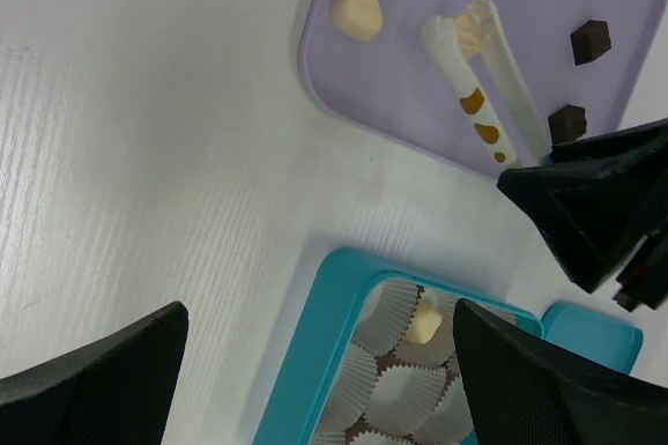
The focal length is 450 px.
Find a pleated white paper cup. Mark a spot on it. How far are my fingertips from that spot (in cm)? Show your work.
Where the fingertips would meet: at (315, 306), depth: about 14.9 cm
Pleated white paper cup: at (349, 398), depth: about 33.6 cm
Ahead = object depth - fingertip depth = 33.6 - 14.9 = 18.7 cm
Right of the fingertips: about 2.3 cm
Down from the fingertips: about 9.2 cm
Straight-line distance = sqrt(ahead^2 + right^2 + down^2) = sqrt(18.7^2 + 2.3^2 + 9.2^2) = 21.0 cm
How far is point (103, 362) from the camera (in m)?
0.10
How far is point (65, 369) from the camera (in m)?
0.09
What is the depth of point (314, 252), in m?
0.31
